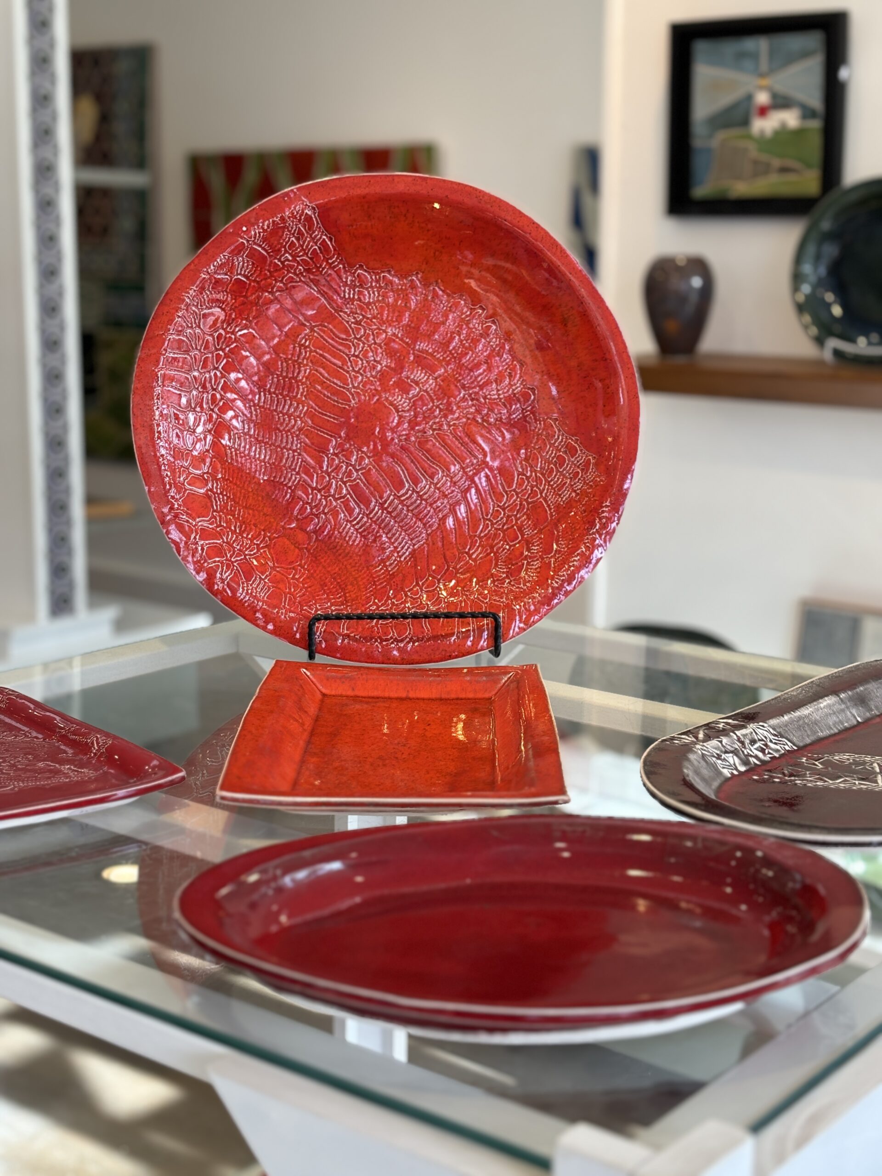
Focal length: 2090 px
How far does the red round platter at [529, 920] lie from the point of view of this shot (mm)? Estimated at 1261 mm.
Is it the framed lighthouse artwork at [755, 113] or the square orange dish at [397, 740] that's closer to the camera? The square orange dish.
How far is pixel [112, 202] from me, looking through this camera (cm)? The depth is 515.5 cm.
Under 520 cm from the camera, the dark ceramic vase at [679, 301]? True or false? True
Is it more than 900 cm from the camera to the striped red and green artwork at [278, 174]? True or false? False
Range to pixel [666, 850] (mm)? Pixel [666, 850] sits about 1291 mm away.
